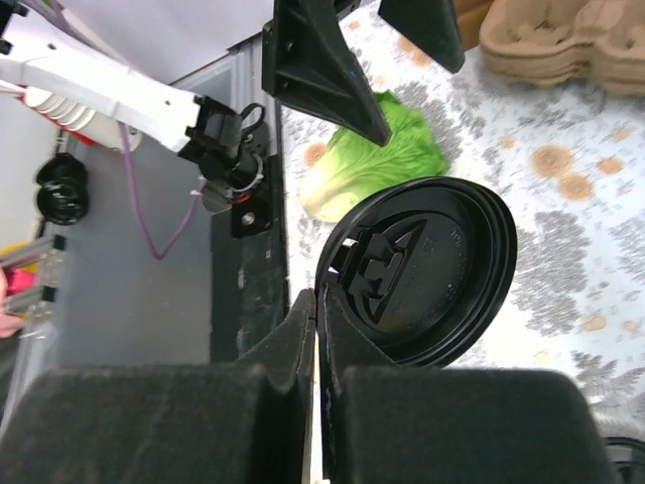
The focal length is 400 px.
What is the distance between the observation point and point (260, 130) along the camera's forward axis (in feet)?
2.117

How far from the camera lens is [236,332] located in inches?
21.26

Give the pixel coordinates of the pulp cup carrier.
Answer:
[564,39]

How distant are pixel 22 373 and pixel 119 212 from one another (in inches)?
13.44

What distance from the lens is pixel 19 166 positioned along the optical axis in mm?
1065

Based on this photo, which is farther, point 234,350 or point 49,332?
point 49,332

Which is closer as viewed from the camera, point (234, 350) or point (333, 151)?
point (333, 151)

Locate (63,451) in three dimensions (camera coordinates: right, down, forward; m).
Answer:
(-0.020, 0.016, 0.030)

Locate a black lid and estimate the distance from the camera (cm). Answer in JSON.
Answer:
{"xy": [423, 272], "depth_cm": 17.1}

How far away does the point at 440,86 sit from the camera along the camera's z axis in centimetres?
53.0

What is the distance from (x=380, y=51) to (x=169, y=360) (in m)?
0.557

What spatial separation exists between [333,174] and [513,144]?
213 mm

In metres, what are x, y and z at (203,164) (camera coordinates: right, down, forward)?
(-0.160, -0.109, 0.529)

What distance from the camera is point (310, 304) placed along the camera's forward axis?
12.4 cm

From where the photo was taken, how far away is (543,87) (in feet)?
1.526

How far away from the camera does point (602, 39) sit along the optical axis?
0.380m

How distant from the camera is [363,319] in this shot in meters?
0.168

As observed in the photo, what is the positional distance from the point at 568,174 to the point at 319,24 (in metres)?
0.347

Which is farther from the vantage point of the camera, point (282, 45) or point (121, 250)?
point (121, 250)
